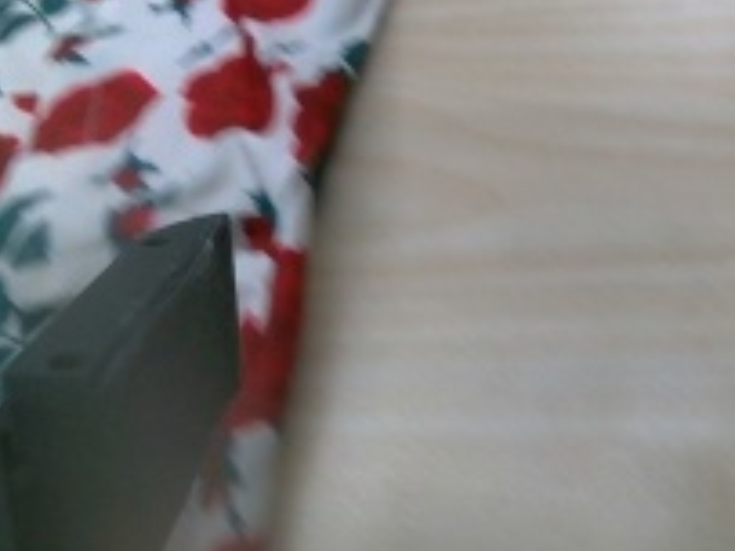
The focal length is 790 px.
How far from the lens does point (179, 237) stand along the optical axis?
0.314 feet

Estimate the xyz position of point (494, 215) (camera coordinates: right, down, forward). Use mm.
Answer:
(26, -12, 161)

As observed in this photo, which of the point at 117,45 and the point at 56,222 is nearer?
the point at 56,222

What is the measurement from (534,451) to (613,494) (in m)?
0.015

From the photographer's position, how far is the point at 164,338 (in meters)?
0.082

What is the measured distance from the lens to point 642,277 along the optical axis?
0.148 meters

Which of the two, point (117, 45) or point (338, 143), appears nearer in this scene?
point (338, 143)

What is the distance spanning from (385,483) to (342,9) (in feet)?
0.357

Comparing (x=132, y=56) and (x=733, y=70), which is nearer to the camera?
(x=733, y=70)

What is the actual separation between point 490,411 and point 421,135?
0.216 feet

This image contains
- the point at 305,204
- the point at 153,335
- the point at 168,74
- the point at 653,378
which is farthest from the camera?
the point at 168,74

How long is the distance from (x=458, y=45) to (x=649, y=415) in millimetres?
99

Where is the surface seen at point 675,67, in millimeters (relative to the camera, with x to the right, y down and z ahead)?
(70, -47, 170)

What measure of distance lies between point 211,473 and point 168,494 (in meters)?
0.054

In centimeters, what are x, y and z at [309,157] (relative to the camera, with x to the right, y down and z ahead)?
(-1.2, -2.4, 16.3)

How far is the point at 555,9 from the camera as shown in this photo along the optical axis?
186mm

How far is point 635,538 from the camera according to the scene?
12.6cm

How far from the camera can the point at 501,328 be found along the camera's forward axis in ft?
0.489

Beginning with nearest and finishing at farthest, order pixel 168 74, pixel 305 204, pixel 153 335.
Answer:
pixel 153 335 → pixel 305 204 → pixel 168 74

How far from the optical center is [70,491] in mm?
72

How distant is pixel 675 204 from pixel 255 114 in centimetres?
9.0

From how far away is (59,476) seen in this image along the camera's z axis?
0.234 feet

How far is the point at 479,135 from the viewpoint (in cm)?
17.2
